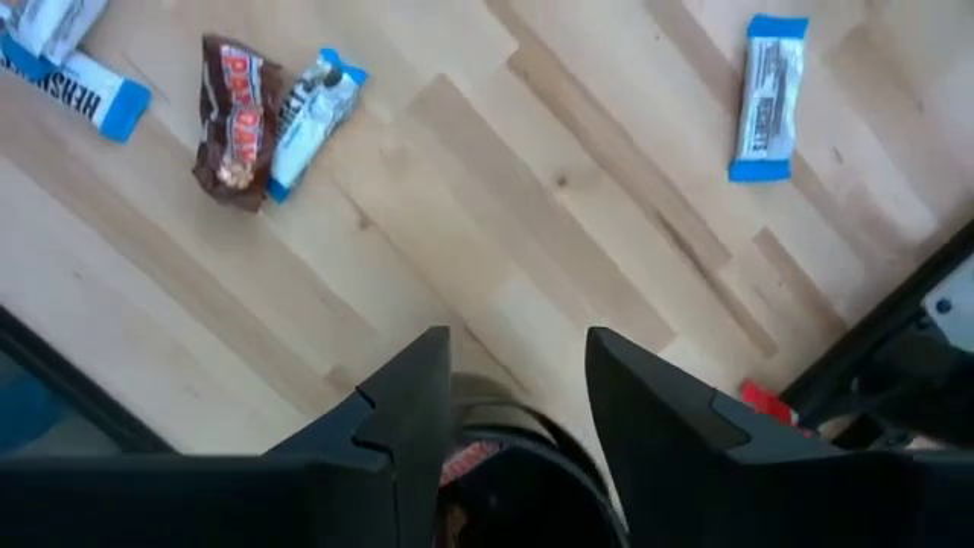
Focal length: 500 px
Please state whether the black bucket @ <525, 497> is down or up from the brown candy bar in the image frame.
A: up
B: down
B
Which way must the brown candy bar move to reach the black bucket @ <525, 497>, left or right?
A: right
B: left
A
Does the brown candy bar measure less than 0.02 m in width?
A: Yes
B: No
B
